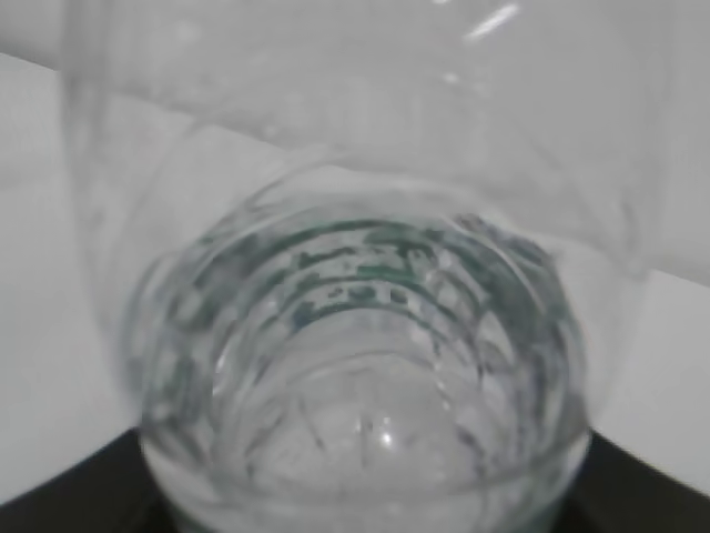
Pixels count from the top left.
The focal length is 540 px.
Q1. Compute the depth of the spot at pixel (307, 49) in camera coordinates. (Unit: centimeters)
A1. About 43.8 centimeters.

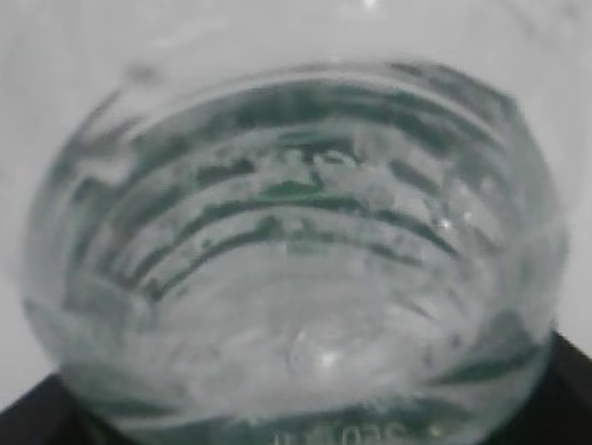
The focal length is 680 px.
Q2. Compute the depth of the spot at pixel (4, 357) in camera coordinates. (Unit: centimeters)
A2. About 18.3 centimeters.

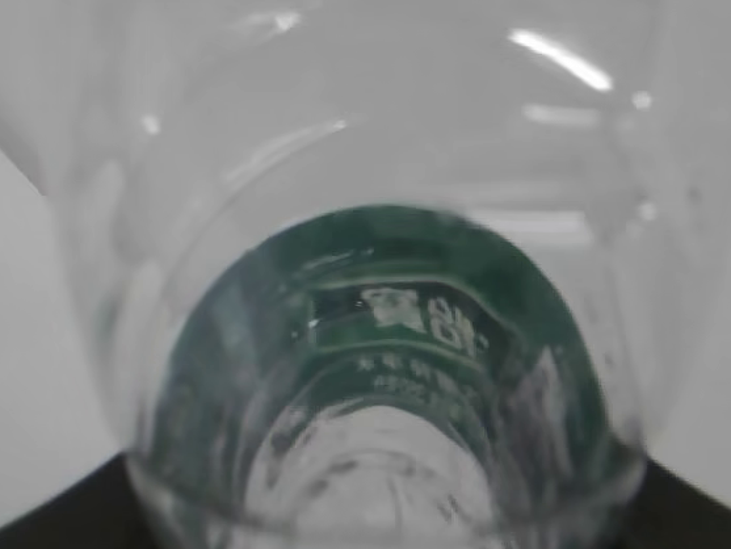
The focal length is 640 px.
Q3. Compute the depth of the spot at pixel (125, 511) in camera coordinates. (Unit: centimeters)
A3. About 7.1 centimeters.

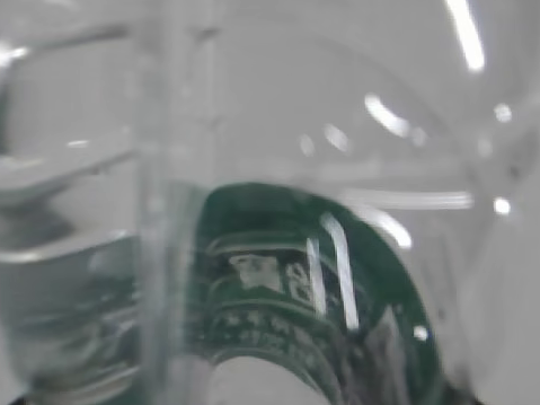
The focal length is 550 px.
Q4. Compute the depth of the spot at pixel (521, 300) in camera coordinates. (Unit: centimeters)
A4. About 33.2 centimeters.

